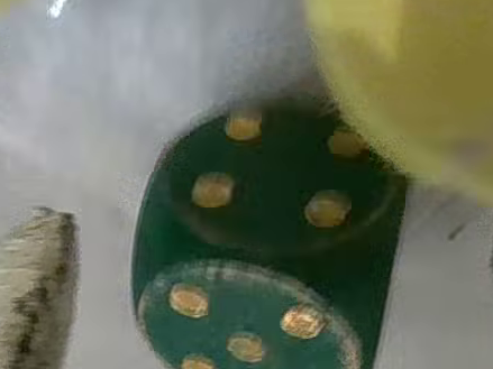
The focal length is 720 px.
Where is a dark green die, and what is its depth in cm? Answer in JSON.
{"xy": [273, 208], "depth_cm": 14.3}
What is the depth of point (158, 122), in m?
0.188
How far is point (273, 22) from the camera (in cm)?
15.9
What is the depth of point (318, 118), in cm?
15.9
